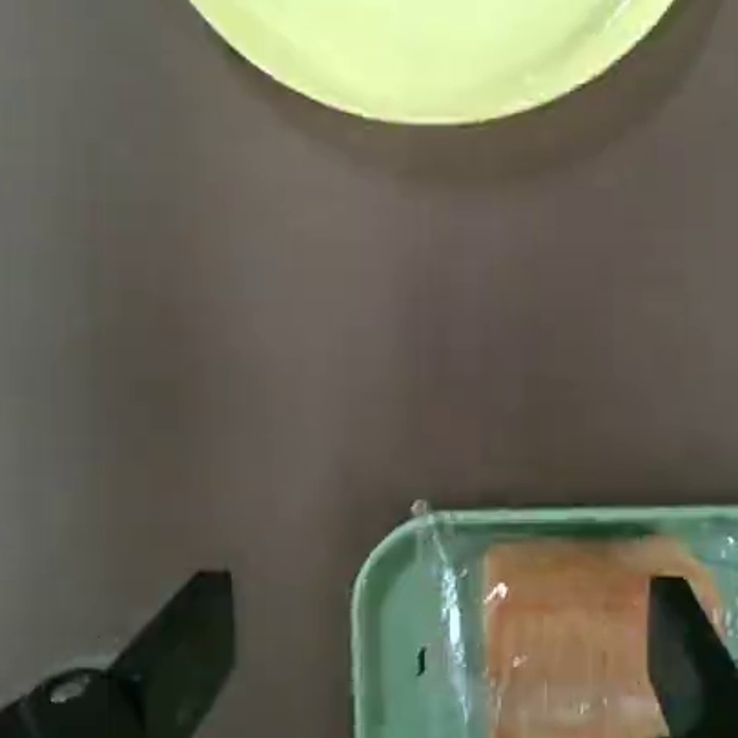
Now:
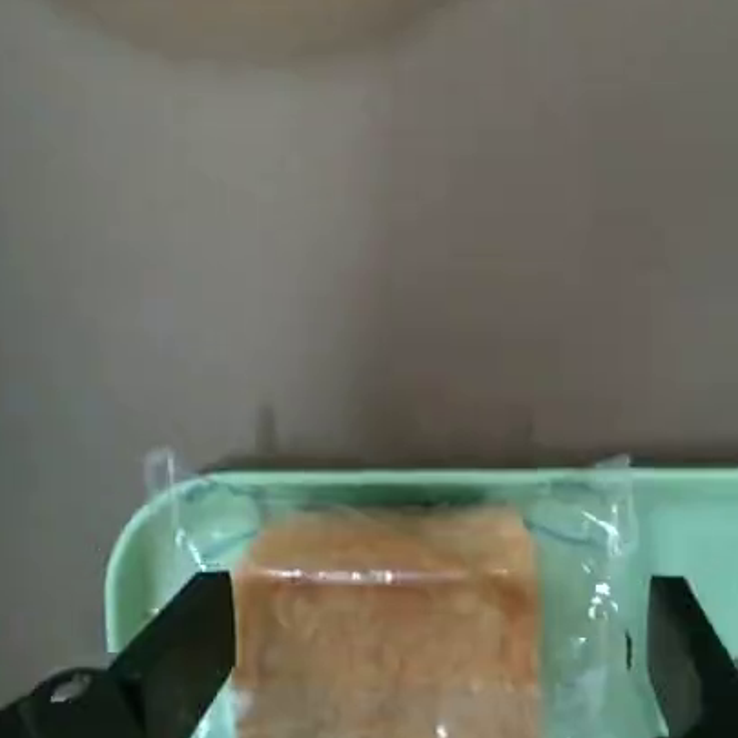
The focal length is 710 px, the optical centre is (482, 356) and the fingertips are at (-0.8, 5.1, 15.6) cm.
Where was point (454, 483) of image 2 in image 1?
[632, 518]
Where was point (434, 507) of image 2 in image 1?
[616, 536]
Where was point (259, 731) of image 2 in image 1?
[507, 709]
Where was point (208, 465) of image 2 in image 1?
[439, 505]
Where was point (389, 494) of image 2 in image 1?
[579, 527]
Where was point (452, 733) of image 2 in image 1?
[647, 713]
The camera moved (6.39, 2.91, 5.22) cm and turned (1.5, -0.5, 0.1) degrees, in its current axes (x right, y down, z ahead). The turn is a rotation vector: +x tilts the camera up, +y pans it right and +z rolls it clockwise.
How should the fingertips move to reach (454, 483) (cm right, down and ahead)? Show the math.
Same point in image 1: (632, 518)
Lens distortion: small
With the camera's turn undone = (632, 518) rotated by (-1.5, 0.5, -0.1) degrees = (640, 538)
Parallax in x = 640 - 454 = 186 px
Pixels from centre = 640 - 482 = 158 px
Depth = (focal length * move right - pixels from centre * move ahead) / parallax = (710 * 6.39 - 158 * 5.22) / 186 = (4536.9 - 824.76) / 186 = 3712.14 / 186 = 20.0 cm
Right of the camera = (x - centre x) * depth / focal length = (454 - 482) * 20.0 / 710 = -0.8 cm
Down from the camera = (y - centre y) * depth / focal length = (483 - 356) * 20.0 / 710 = 3.6 cm
Offset = (right, down, depth) - fingertips = (-0.8, 3.6, 20.0) - (-0.8, 5.1, 15.6) = (0.0, -1.5, 4.4) cm
Between the fingers? no
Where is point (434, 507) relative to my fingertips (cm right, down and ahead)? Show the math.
Same point in image 1: (616, 536)
Lens distortion: small
With the camera's turn undone = (616, 536) rotated by (-1.5, 0.5, -0.1) degrees = (624, 556)
Parallax in x = 624 - 434 = 190 px
Pixels from centre = 624 - 482 = 142 px
Depth = (focal length * move right - pixels from centre * move ahead) / parallax = (710 * 6.39 - 142 * 5.22) / 190 = (4536.9 - 741.24) / 190 = 3795.66 / 190 = 20.0 cm
Right of the camera = (x - centre x) * depth / focal length = (434 - 482) * 20.0 / 710 = -1.4 cm
Down from the camera = (y - centre y) * depth / focal length = (507 - 356) * 20.0 / 710 = 4.3 cm
Offset = (right, down, depth) - fingertips = (-1.4, 4.3, 20.0) - (-0.8, 5.1, 15.6) = (-0.6, -0.8, 4.4) cm
Between the fingers? no
